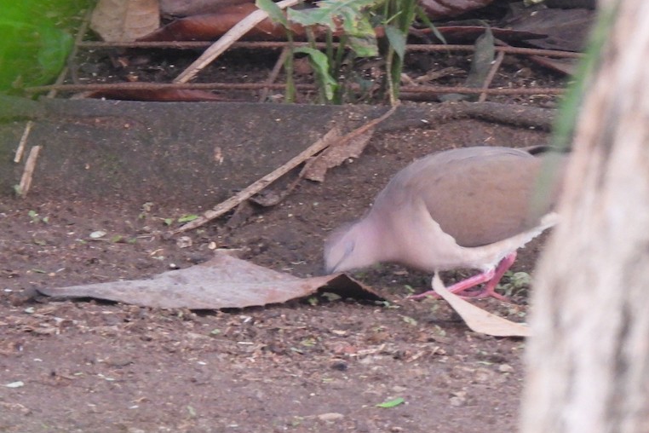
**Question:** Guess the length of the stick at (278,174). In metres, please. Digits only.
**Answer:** 0.22

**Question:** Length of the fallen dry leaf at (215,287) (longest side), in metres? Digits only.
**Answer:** 0.26

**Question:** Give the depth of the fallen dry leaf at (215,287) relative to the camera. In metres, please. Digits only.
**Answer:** 1.33

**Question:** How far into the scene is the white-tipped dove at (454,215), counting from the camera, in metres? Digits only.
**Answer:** 1.42

